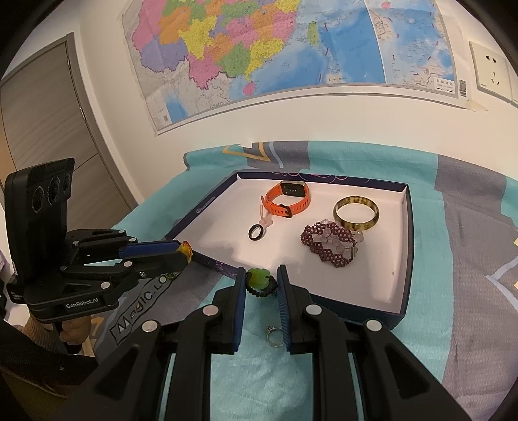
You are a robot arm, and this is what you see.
Does the orange watch fit in 200 mm of space side to side? Write 1 for yes and 0 for no.
1
the depth at the map? Tell me briefly.
328 mm.
How far off is the orange watch from whoever took this picture? Tell me briefly.
295 mm from the camera.
